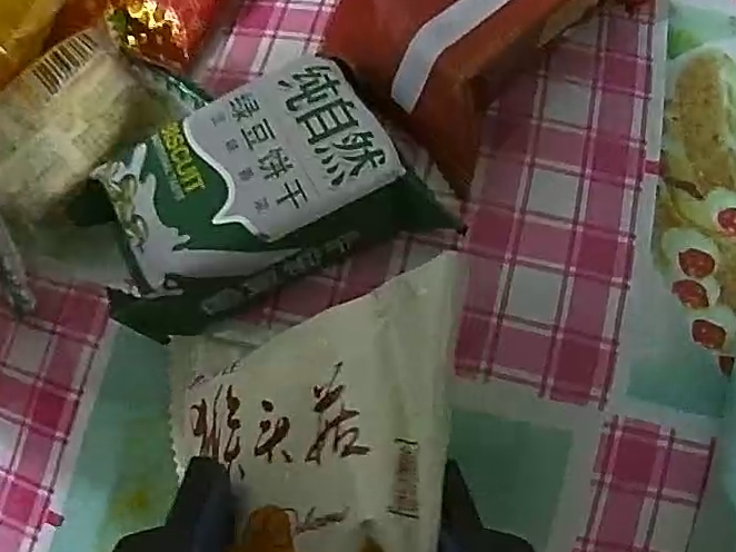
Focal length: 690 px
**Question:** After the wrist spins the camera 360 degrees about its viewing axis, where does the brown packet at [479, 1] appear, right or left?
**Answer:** Right.

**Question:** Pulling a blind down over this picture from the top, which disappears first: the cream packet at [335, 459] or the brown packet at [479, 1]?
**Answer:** The brown packet.

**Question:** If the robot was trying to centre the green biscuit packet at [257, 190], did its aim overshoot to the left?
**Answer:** No.

